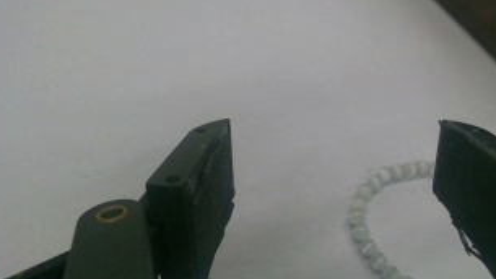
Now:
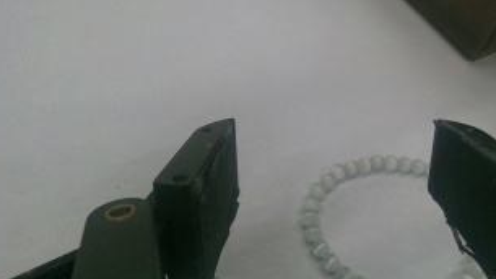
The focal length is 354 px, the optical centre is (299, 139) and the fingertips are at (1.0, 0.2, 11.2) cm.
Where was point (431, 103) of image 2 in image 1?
[466, 113]
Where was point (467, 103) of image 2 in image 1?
out of view
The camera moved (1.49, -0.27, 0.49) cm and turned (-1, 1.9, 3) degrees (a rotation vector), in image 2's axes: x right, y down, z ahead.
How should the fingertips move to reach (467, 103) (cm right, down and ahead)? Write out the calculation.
Same point in image 1: out of view, so can't triangulate
Estimated depth ≈ 16.8 cm
Right of the camera = (x − centre x) × depth ÷ focal length = (467 − 299) × 16.8 ÷ 354 = 8.0 cm
Down from the camera = (y − centre y) × depth ÷ focal length = (103 − 139) × 16.8 ÷ 354 = -1.7 cm
Offset = (right, down, depth) − fingertips = (8.0, -1.7, 16.8) − (1.0, 0.2, 11.2) = (7.0, -1.9, 5.6) cm
Between the fingers? no
